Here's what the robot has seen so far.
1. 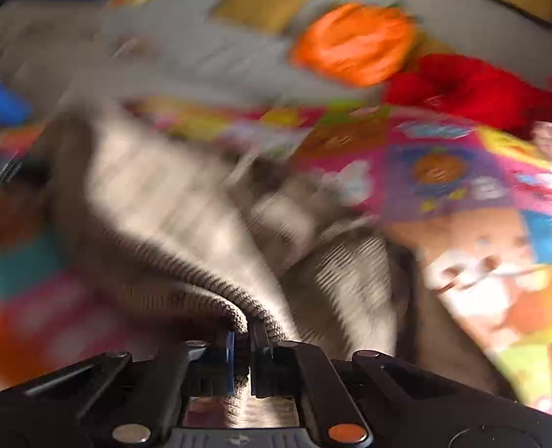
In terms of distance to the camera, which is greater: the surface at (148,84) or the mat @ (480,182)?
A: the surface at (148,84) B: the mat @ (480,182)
A

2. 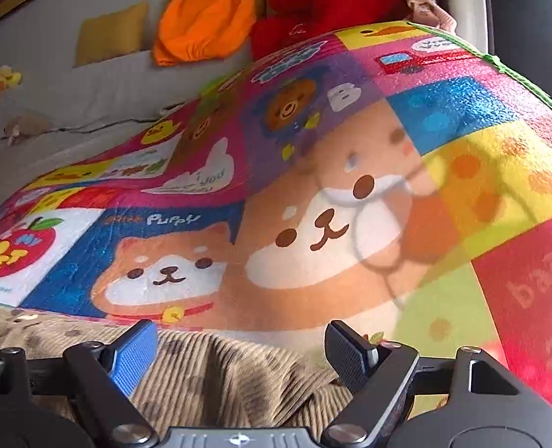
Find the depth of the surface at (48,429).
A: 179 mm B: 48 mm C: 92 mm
B

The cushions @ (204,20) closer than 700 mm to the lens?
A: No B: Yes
A

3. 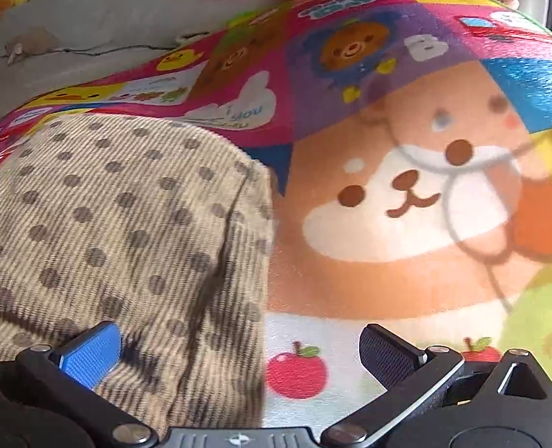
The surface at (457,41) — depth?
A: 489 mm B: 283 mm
B

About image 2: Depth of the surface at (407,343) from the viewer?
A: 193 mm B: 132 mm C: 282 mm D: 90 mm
A

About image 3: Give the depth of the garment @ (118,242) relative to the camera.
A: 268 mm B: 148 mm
B

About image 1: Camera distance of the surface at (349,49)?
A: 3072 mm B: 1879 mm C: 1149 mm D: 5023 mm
C

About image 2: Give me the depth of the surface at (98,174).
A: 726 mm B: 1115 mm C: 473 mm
A

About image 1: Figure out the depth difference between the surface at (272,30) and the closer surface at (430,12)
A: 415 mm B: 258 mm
B

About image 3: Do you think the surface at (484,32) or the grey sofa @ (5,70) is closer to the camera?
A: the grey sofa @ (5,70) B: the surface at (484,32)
B

